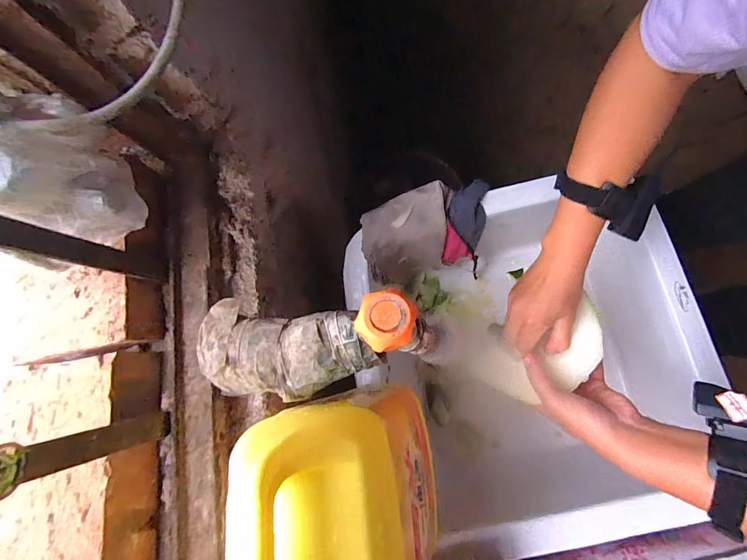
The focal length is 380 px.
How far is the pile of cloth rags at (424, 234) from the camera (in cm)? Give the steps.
Edge pixels: (361, 229), (484, 229)
Actual size: about 19.9 cm
Size in pixels = 484 - 361 = 123 px
Distance = focal length * actual size / size in pixels = 380 * 19.9 / 123 = 61.5 cm
